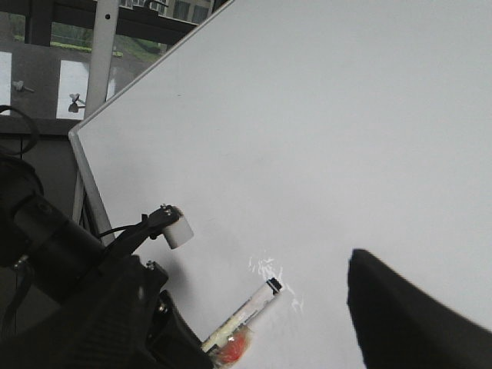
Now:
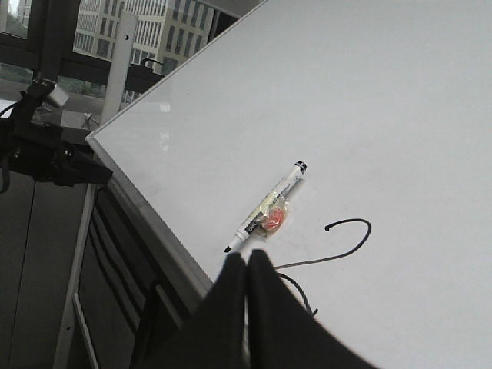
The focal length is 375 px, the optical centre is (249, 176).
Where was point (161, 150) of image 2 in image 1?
[144, 176]
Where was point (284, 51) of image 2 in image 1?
[293, 55]
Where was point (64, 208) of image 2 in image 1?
[55, 200]
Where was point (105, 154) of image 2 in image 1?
[86, 164]
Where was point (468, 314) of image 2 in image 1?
out of view
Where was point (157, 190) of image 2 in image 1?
hidden
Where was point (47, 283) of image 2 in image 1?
hidden
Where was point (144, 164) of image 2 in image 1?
[124, 192]
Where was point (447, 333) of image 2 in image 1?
out of view
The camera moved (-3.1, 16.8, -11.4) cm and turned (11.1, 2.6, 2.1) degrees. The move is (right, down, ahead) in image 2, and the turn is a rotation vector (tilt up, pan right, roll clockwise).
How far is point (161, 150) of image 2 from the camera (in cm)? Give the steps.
In image 1: (144, 176)
Lens distortion: small
Without the rotation = (144, 176) rotated by (-11.1, -2.6, -2.1) degrees = (124, 254)
Shift in y = 254 − 150 = 104 px
Pixels from centre = 254 − 176 = 78 px
Depth = (focal length × move down − pixels from centre × move ahead) ÷ shift = (375 × 16.8 − 78 × (-11.4)) ÷ 104 = (6300 − (-889.2)) ÷ 104 = 7189.2 ÷ 104 = 69.1 cm
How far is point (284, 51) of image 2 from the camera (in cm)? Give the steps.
In image 1: (293, 55)
Lens distortion: small
Without the rotation = (293, 55) rotated by (-11.1, -2.6, -2.1) degrees = (271, 131)
Shift in y = 131 − 51 = 80 px
Pixels from centre = 131 − 176 = -45 px
Depth = (focal length × move down − pixels from centre × move ahead) ÷ shift = (375 × 16.8 − (-45) × (-11.4)) ÷ 80 = (6300 − 513) ÷ 80 = 5787 ÷ 80 = 72.3 cm
